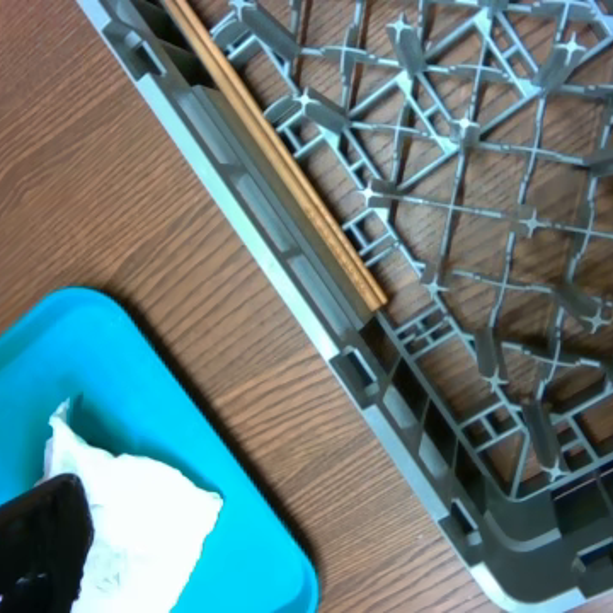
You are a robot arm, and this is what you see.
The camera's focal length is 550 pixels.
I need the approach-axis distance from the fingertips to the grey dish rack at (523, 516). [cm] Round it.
18

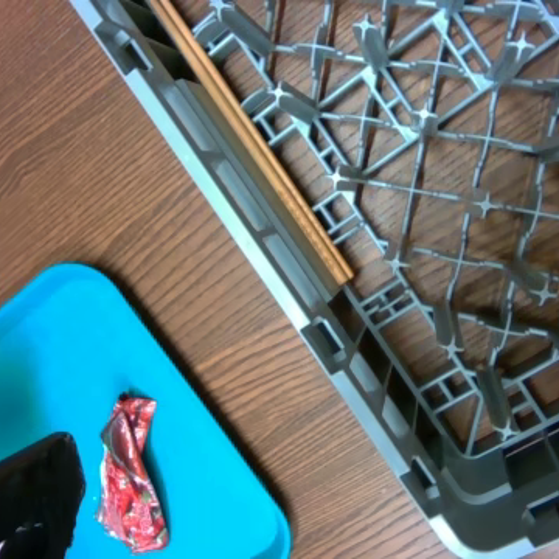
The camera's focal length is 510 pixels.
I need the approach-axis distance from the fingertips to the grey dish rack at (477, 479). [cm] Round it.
17

